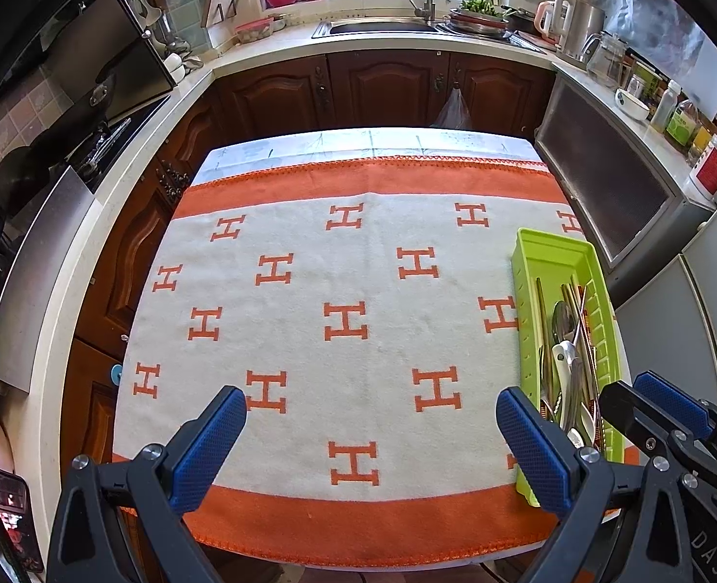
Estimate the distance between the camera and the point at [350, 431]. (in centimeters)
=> Maybe 25.9 cm.
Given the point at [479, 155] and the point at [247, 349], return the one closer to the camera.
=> The point at [247, 349].
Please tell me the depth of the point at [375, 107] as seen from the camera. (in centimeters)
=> Somewhere near 82.4 cm.
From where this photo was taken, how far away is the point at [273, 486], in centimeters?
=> Approximately 23.4 cm.
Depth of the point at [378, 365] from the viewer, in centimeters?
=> I'd say 28.9 cm.
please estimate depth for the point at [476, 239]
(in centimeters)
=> It's 35.8 cm away.
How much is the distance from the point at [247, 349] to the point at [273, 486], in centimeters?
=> Approximately 14.8 cm.
